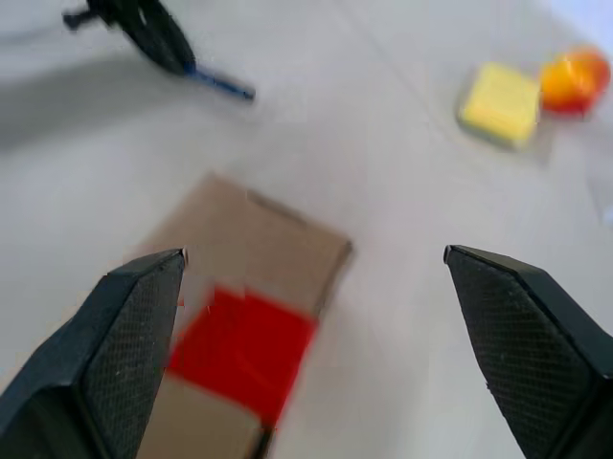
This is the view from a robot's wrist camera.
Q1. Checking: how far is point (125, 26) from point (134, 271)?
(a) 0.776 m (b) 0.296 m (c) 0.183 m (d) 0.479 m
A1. (b) 0.296 m

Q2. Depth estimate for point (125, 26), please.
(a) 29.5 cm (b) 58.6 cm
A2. (a) 29.5 cm

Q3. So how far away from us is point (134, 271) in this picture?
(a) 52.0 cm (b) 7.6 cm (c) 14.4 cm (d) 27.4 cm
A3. (b) 7.6 cm

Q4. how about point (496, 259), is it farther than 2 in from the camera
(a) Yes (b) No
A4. (a) Yes

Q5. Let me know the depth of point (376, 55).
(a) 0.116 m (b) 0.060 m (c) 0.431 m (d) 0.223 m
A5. (c) 0.431 m

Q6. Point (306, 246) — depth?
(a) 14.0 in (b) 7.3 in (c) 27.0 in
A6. (b) 7.3 in

